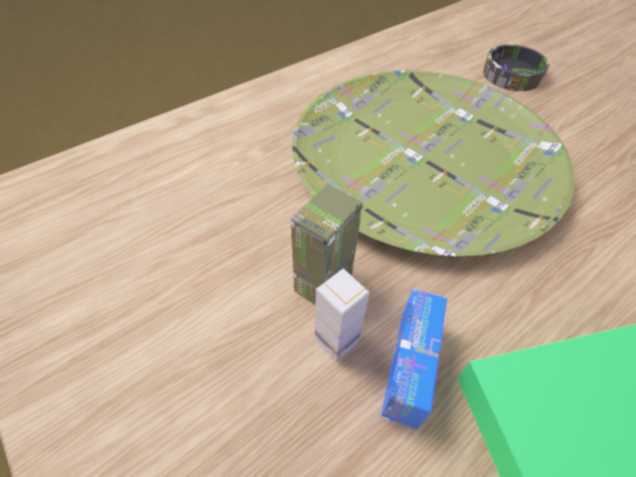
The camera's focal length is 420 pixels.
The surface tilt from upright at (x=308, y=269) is 0°.
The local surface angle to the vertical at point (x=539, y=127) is 59°.
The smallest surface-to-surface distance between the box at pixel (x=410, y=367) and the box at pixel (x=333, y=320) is 2.5 centimeters.
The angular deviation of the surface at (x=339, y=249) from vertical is 0°.
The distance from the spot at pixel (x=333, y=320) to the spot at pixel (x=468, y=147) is 25.8 centimeters.
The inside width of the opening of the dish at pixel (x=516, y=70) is 6.1 centimeters.
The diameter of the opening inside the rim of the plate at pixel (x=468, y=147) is 24.5 centimeters.
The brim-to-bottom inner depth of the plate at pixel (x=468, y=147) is 1.6 centimeters.
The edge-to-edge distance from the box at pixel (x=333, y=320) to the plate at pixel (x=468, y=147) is 6.7 centimeters.
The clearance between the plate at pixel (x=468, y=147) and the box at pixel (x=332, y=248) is 2.6 centimeters.
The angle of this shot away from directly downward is 38°.
